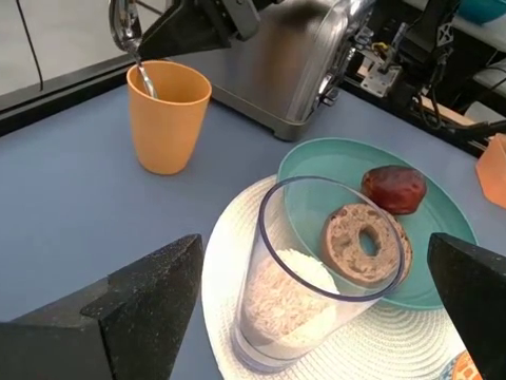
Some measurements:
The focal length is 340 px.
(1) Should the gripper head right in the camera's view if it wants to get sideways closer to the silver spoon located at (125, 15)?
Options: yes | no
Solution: no
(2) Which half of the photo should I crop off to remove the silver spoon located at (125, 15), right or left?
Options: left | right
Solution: left
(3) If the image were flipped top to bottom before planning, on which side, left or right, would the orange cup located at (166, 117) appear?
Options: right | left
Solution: left
